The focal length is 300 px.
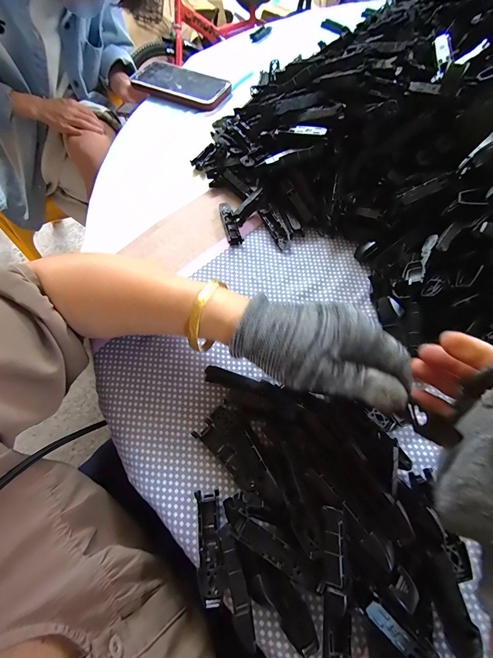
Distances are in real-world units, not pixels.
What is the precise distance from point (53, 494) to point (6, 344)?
0.111 meters

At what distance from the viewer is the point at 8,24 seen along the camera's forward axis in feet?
2.299

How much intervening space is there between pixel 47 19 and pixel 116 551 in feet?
3.766

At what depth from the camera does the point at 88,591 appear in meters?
0.201

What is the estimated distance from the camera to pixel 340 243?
14.02 inches

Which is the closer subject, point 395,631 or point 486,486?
point 486,486

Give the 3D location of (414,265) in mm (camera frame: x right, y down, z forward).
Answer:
(159, -60, 288)

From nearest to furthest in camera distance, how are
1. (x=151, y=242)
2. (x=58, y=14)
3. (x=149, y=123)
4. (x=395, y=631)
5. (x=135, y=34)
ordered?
(x=395, y=631) → (x=151, y=242) → (x=149, y=123) → (x=58, y=14) → (x=135, y=34)

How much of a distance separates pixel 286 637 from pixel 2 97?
45.47 inches

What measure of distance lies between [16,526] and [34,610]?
0.046 m

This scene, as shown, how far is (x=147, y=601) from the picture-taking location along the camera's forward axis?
23.9 centimetres

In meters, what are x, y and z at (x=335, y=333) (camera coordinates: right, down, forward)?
(0.053, 0.002, 0.182)

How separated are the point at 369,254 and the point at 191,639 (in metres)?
0.381

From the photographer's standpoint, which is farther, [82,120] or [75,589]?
[82,120]

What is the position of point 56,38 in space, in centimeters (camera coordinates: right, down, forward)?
(-49.8, -76.3, 79.8)

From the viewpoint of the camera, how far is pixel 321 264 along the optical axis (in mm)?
344

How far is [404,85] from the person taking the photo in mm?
302

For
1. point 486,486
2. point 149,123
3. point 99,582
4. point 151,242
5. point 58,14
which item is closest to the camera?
point 486,486

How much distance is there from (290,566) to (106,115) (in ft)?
3.643

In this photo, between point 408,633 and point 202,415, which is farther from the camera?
point 202,415

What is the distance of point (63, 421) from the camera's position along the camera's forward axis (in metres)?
1.065

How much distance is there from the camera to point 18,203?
38.97 inches

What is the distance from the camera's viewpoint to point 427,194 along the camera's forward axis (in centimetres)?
29.4
